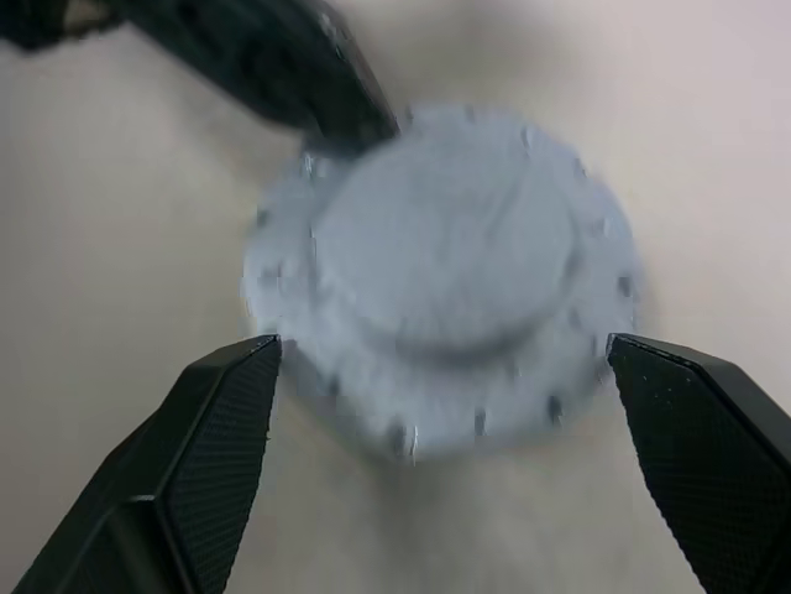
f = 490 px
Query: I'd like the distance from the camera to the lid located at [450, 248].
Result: around 10.6 cm
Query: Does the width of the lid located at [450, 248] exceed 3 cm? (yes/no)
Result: yes
